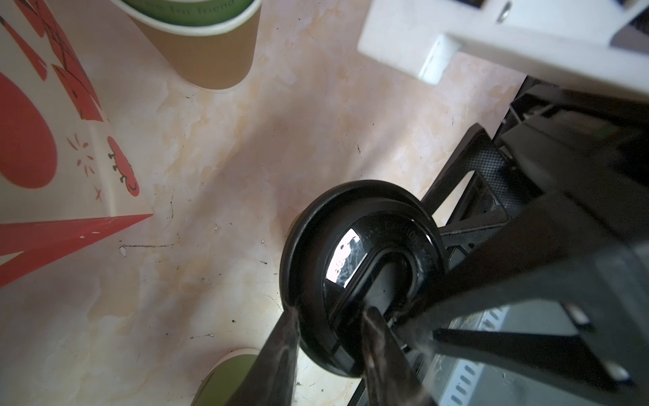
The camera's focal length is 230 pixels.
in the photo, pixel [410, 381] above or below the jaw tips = below
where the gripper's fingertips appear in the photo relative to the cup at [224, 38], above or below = below
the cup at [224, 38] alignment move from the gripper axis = 53 mm left; 102 mm up
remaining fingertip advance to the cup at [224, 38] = 82 mm
